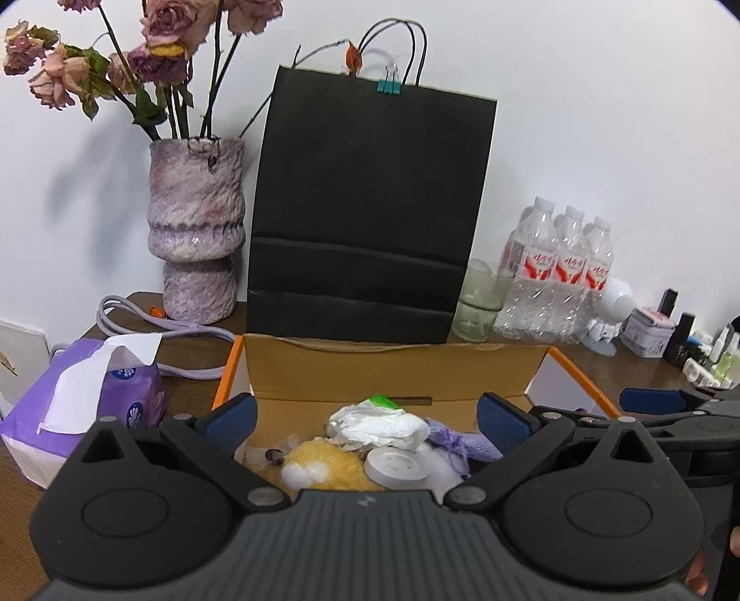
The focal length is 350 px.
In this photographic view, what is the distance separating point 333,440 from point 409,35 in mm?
494

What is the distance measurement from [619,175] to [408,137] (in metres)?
0.412

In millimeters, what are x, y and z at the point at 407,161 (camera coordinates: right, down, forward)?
(43, -162, 347)

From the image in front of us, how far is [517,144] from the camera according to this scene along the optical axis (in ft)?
1.423

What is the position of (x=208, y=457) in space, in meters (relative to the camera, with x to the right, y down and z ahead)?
(-0.037, 0.034, 0.070)

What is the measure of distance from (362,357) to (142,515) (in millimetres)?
269

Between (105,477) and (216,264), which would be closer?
(105,477)

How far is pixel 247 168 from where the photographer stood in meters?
0.424

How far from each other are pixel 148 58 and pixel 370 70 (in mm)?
293

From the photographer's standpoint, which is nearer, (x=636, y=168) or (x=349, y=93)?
(x=349, y=93)

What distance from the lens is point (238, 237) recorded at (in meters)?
0.405

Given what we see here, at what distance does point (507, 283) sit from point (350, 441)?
1.229 ft

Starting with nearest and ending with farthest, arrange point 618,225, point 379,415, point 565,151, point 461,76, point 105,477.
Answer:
point 105,477 → point 379,415 → point 461,76 → point 565,151 → point 618,225

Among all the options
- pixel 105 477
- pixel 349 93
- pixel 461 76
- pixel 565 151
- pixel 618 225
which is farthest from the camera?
pixel 618 225

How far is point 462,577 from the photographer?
0.127ft

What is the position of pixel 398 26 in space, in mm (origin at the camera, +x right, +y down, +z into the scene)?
(43, -393, 355)

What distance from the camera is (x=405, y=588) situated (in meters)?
0.037

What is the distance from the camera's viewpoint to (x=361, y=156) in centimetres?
34.5

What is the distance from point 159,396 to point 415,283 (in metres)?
0.297

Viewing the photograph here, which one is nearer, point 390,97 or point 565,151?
point 390,97

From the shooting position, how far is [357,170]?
1.150 feet

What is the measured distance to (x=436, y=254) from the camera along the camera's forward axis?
384mm

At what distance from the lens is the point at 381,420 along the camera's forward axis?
19.9 centimetres
